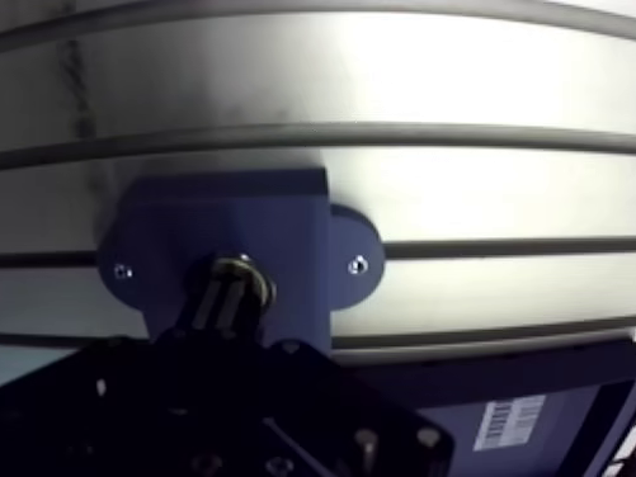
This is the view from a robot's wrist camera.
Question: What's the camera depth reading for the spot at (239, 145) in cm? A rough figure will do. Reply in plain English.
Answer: The camera is separated from the spot at (239, 145) by 18 cm.

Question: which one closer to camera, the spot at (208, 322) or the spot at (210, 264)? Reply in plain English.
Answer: Looking at the spot at (208, 322) and the spot at (210, 264), the camera sits closer to the spot at (208, 322).

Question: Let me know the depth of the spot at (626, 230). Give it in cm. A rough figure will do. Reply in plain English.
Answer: In camera coordinates, the spot at (626, 230) has a depth of 19 cm.

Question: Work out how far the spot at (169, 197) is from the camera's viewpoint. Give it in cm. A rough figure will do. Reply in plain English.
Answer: The scene depth at the spot at (169, 197) is 16 cm.

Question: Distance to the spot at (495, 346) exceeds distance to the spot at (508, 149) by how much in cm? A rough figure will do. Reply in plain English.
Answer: Depth-wise, the spot at (495, 346) exceeds the spot at (508, 149) by 5 cm.

